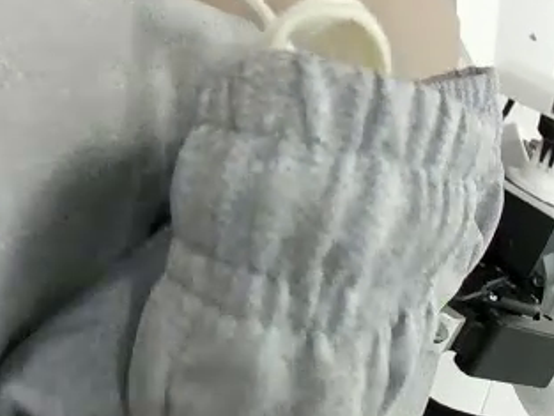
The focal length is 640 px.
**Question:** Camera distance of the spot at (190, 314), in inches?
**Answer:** 3.6

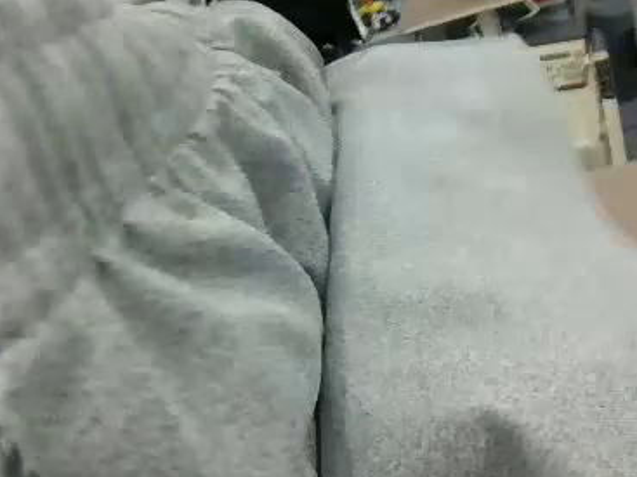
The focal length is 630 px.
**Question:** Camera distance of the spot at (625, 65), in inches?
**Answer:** 104.0

